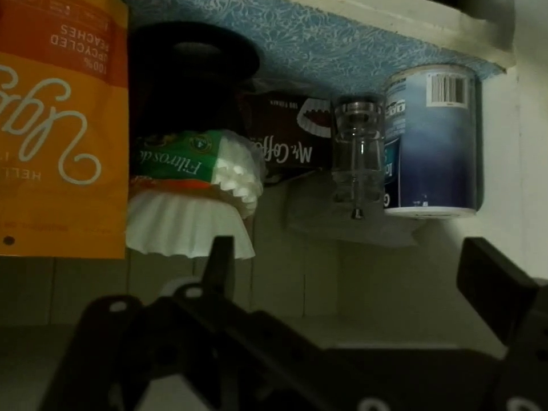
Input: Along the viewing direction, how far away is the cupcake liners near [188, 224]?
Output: about 11.8 in
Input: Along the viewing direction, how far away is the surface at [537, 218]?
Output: about 13.1 in
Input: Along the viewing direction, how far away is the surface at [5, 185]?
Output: about 9.9 in
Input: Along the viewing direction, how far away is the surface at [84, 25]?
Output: about 10.3 in
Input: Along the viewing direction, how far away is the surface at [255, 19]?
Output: about 12.6 in
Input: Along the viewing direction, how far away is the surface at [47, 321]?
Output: about 18.4 in
